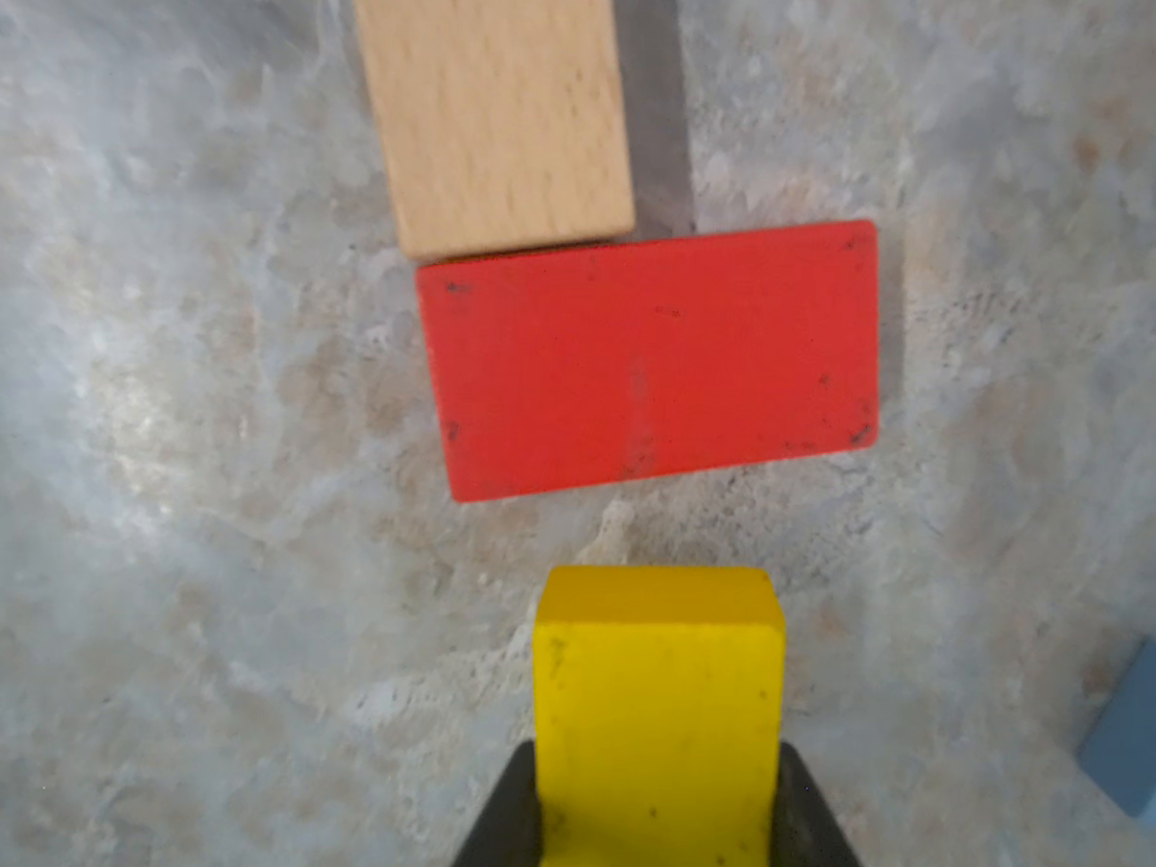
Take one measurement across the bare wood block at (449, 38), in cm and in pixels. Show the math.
Real span: about 2.9 cm
Opposite edges: (362, 49), (613, 19)
Span in pixels = sqrt((613 - 362)^2 + (49 - 19)^2) = 253 px
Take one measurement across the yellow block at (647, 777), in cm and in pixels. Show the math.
Real span: about 2.9 cm
Opposite edges: (538, 777), (776, 777)
Span in pixels = 776 - 538 = 238 px
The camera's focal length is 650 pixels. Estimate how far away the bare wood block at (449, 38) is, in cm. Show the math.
Distance from the camera = focal length * real span / span in pixels = 650 * 2.9 / 253 = 7.5 cm
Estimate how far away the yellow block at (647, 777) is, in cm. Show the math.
Distance from the camera = focal length * real span / span in pixels = 650 * 2.9 / 238 = 7.9 cm
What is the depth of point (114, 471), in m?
0.094
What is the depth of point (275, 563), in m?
0.100
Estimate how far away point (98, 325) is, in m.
0.089
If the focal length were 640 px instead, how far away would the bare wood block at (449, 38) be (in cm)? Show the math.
Distance from the camera = focal length * real span / span in pixels = 640 * 2.9 / 253 = 7.3 cm
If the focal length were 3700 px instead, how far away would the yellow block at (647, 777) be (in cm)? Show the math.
Distance from the camera = focal length * real span / span in pixels = 3700 * 2.9 / 238 = 45.1 cm
